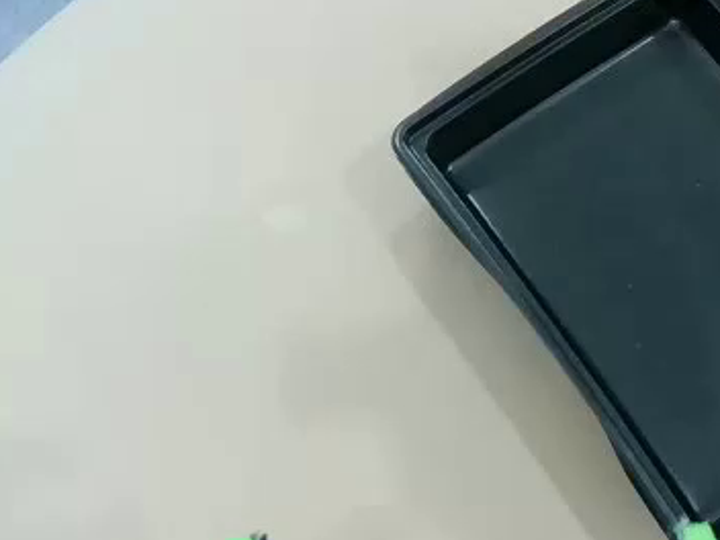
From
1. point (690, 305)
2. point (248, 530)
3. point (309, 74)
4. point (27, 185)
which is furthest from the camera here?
point (27, 185)

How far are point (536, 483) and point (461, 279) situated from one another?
8.0cm

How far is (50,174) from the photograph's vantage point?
1.100 ft

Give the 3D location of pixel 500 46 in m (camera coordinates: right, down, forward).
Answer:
(0.055, -0.093, 0.291)

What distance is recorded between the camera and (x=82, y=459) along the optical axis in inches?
11.60

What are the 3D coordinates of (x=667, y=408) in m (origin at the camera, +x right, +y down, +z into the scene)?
(0.107, 0.048, 0.240)

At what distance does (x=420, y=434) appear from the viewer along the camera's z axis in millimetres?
261

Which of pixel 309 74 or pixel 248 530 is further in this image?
pixel 309 74

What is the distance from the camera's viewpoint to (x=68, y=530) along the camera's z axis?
28.9 centimetres

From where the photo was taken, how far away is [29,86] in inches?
13.97

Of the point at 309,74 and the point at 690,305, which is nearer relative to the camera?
the point at 690,305

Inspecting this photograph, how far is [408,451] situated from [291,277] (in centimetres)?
8.1

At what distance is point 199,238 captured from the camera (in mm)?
304

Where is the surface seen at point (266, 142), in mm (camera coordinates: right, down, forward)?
(-40, -54, 307)

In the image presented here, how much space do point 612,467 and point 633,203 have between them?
9.8cm

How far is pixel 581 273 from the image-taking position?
10.21 inches

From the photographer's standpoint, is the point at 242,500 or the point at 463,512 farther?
the point at 242,500

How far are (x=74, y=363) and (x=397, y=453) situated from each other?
14.8cm

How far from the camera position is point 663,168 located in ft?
0.854

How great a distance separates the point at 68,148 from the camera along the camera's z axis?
1.103 feet

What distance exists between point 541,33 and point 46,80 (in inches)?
9.79

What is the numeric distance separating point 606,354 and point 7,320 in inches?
10.42

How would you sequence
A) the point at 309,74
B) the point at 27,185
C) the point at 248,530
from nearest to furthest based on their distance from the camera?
the point at 248,530 < the point at 309,74 < the point at 27,185
